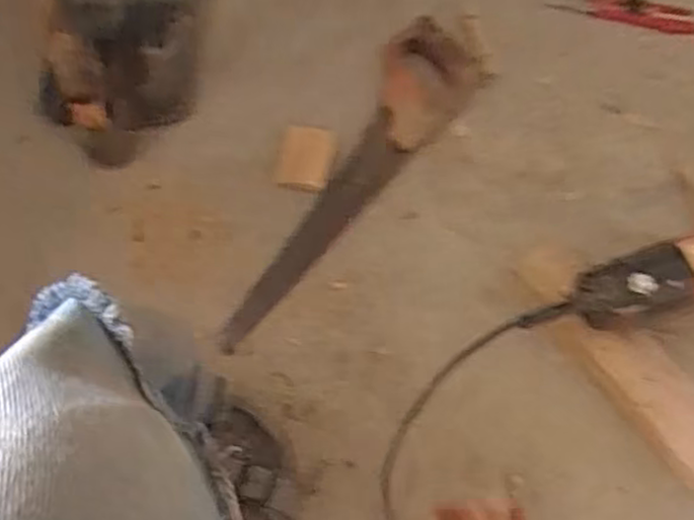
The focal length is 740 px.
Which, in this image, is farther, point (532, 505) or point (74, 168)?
point (74, 168)

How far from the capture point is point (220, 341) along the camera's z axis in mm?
769

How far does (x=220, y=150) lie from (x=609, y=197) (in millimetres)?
433

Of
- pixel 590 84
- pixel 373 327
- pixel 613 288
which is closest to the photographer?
pixel 613 288

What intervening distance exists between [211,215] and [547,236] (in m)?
0.365

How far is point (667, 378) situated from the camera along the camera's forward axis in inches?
26.30

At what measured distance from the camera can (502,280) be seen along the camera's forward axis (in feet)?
2.465

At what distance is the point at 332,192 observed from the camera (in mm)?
812

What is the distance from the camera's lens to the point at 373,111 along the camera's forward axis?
83.7 centimetres

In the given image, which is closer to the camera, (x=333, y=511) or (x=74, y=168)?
(x=333, y=511)

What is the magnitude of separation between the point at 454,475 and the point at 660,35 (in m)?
0.581

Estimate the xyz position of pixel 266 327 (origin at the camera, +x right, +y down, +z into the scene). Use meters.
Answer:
(-0.082, 0.071, 0.767)

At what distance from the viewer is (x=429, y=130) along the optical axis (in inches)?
32.66

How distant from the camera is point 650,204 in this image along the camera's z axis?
0.788 metres

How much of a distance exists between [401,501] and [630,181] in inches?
16.76

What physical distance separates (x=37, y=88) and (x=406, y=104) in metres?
0.411

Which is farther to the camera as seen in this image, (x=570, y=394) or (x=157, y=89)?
(x=157, y=89)

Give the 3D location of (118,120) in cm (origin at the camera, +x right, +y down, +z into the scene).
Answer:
(-24.3, -14.7, 82.1)

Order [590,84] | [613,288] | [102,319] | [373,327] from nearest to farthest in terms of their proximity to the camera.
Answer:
1. [102,319]
2. [613,288]
3. [373,327]
4. [590,84]

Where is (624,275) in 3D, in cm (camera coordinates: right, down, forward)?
(24.7, 1.4, 64.5)

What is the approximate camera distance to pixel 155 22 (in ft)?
2.958

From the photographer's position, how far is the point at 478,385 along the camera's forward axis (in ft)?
2.319

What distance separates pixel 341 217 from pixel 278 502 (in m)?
0.310
